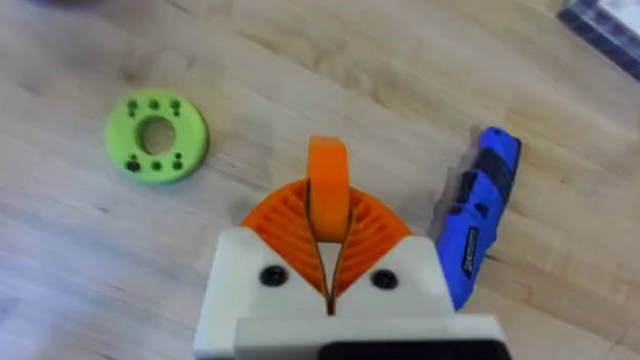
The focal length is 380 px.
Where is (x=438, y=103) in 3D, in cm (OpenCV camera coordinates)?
(13.1, -8.5, 41.5)

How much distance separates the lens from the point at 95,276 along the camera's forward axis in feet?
1.19

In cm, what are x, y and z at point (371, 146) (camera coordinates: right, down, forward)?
(5.5, -3.6, 40.3)

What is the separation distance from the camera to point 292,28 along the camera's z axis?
394 millimetres

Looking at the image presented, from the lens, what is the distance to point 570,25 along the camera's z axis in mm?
434

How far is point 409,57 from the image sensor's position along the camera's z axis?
412 millimetres

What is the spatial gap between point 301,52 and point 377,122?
0.360ft

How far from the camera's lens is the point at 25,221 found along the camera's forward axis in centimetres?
35.5

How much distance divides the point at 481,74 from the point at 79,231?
450 millimetres

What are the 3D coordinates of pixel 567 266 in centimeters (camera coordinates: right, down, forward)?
(28.4, 10.0, 42.9)

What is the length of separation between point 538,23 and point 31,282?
601 millimetres

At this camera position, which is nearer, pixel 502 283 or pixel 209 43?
pixel 209 43

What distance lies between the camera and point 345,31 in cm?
40.2

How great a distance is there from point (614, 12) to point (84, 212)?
0.59 meters

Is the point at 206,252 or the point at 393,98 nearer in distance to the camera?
the point at 206,252

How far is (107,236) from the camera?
365 mm

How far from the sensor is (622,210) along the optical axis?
44.2 cm

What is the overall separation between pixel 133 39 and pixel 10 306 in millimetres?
275

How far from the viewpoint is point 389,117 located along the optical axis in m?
0.41

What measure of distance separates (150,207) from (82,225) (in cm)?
6.4

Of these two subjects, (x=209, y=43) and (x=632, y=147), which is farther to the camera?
(x=632, y=147)
